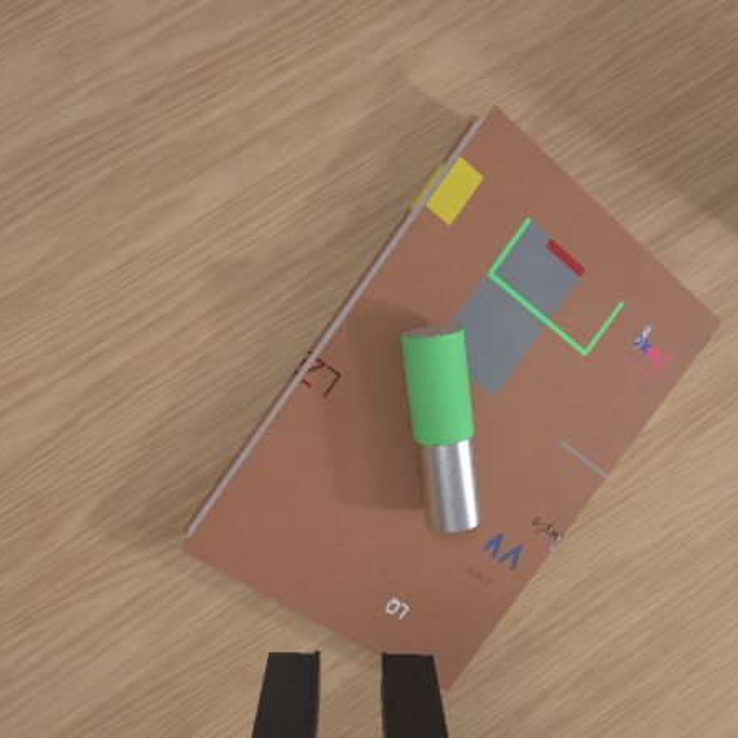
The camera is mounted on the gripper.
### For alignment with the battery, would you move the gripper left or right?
right

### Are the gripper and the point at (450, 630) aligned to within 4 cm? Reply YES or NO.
NO

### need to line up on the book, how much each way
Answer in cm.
right by 7.0, up by 1.6

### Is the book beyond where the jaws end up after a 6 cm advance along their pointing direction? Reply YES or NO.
YES

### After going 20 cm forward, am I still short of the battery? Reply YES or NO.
NO

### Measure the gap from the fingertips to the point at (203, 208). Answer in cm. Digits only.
16.0

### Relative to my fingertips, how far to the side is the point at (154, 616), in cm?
left by 7.6

